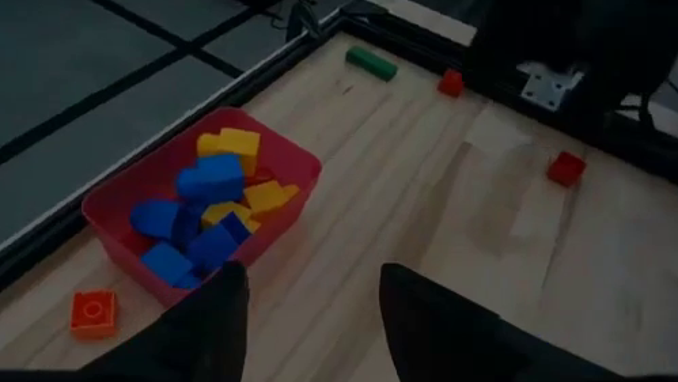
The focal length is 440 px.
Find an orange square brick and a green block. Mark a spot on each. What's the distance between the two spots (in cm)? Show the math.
Orange square brick: pixel (94, 303), depth ≈ 34.5 cm
Green block: pixel (378, 65), depth ≈ 62.5 cm
Difference in the image plane ≈ 40.0 cm
Depth difference = 62.5 - 34.5 = 28.0 cm
Total distance = sqrt(difference in the image plane^2 + depth difference^2) = sqrt(40.0^2 + 28.0^2) = 48.8 cm
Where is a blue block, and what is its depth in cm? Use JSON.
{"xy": [163, 260], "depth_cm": 36.5}
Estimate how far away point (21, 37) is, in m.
2.046
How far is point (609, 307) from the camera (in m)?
0.429
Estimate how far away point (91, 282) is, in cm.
37.9
